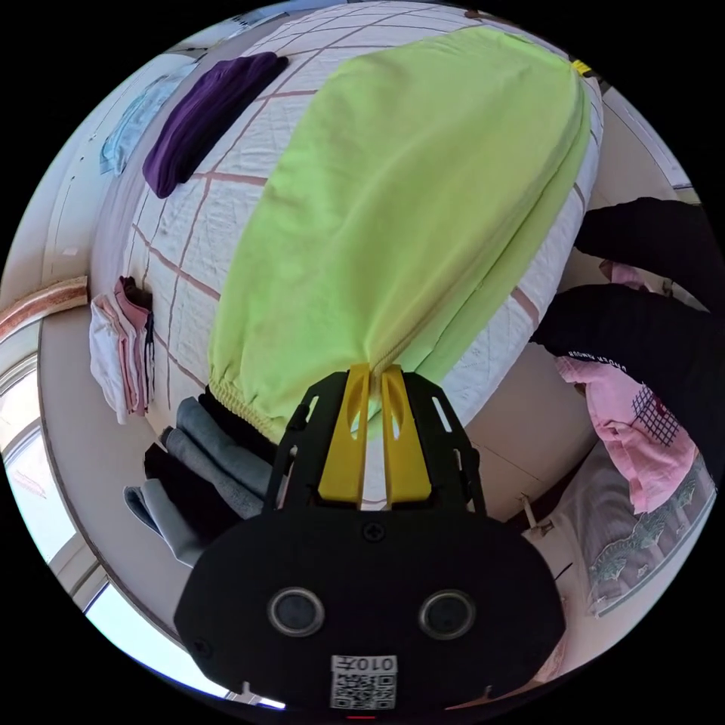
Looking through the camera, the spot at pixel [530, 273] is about 11.5 centimetres away.
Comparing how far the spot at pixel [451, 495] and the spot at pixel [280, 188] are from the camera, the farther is the spot at pixel [280, 188].
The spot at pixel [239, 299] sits 17.5 centimetres from the camera.
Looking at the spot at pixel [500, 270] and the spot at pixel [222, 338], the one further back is the spot at pixel [222, 338].
